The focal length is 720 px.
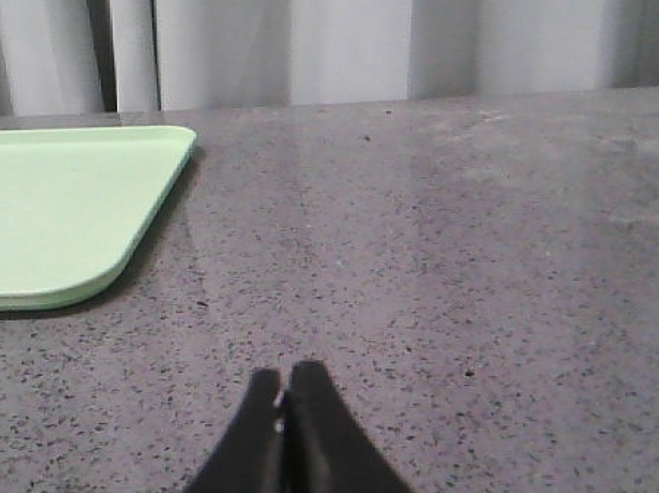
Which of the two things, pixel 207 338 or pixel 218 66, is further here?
pixel 218 66

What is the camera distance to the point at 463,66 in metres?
0.655

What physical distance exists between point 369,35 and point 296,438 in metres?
0.580

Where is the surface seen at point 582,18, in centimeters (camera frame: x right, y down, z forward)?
(21.4, -19.4, 62.6)

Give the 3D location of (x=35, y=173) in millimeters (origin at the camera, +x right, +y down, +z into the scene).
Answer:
(-207, -52, 497)

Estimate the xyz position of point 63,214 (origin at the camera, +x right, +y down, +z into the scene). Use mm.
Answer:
(-161, -19, 428)

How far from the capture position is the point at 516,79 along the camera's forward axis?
65.6 centimetres

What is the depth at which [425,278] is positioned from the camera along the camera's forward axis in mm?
345

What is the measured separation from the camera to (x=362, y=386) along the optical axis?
271mm

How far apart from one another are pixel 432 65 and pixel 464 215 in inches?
10.91

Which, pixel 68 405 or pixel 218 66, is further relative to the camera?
pixel 218 66

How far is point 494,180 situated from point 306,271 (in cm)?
16.3

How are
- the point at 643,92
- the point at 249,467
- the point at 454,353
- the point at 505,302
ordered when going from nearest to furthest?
the point at 249,467
the point at 454,353
the point at 505,302
the point at 643,92

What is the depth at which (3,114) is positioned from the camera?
2.277ft

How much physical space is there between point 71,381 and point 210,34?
0.431 meters

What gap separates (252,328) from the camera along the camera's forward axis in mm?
309

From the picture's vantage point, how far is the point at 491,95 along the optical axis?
647 millimetres

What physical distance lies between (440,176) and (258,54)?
26.1 cm

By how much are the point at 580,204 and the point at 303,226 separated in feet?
0.515

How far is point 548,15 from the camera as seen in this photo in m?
0.628

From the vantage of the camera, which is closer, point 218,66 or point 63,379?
point 63,379

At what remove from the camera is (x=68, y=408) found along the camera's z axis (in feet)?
0.866

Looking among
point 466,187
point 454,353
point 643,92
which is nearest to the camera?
point 454,353
